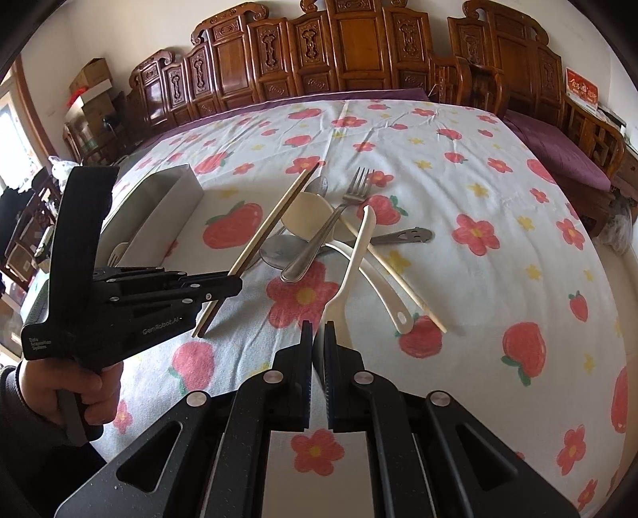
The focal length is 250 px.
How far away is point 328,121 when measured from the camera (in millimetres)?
430

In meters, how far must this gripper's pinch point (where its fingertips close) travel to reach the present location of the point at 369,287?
0.083

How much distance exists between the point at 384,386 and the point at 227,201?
1.013 feet

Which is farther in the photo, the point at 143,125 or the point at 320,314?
the point at 143,125

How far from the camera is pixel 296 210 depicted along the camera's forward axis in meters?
0.235

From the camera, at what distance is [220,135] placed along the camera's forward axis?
50.9 cm

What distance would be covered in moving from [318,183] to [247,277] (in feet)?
0.469

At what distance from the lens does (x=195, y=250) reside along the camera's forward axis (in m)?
0.263

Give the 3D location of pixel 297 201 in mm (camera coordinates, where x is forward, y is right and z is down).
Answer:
(240, -20, -67)

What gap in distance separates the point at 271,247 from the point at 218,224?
0.354 ft

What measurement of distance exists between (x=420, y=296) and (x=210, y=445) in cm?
17.6

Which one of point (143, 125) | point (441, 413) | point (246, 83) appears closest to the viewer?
point (441, 413)

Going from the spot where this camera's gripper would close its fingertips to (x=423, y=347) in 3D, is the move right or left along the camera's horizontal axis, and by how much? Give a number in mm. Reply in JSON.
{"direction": "right", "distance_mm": 76}

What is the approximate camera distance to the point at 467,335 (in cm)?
15.7

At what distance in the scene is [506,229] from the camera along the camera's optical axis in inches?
8.15

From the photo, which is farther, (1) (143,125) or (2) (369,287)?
(1) (143,125)

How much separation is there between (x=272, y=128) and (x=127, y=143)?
1724 mm

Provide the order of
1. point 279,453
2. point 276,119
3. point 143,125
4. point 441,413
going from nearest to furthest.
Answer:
point 441,413
point 279,453
point 276,119
point 143,125

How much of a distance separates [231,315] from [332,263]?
101 millimetres

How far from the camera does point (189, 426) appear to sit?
5.0 centimetres

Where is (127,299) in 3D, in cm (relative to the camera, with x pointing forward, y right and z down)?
(11.3, -11.2, 1.8)

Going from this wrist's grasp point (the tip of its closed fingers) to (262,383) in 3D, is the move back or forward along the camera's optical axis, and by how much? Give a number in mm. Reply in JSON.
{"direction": "back", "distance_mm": 58}

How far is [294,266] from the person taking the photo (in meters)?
0.205

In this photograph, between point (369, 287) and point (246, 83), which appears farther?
point (246, 83)

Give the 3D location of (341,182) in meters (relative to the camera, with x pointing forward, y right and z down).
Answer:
(0.291, 0.030, -0.107)

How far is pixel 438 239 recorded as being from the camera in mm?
215

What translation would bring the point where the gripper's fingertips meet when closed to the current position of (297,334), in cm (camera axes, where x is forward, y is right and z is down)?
(5.6, -1.6, 1.4)
